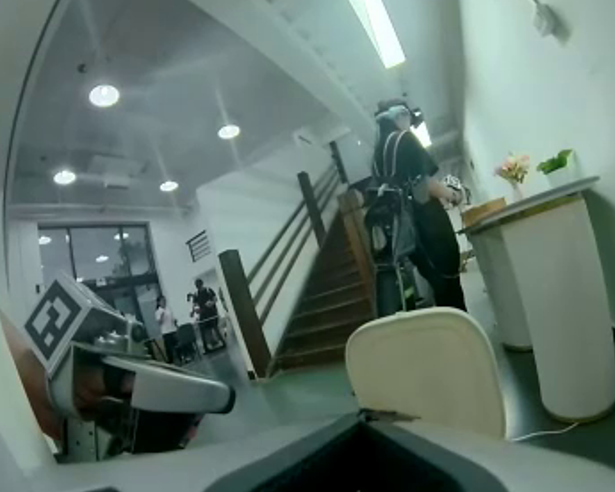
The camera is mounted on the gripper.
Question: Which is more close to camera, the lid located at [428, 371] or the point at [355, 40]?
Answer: The lid located at [428, 371]

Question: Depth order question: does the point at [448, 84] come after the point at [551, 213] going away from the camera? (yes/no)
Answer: Yes

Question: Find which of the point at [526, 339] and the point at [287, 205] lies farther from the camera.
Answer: The point at [287, 205]

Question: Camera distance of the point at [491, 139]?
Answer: 7.0 feet

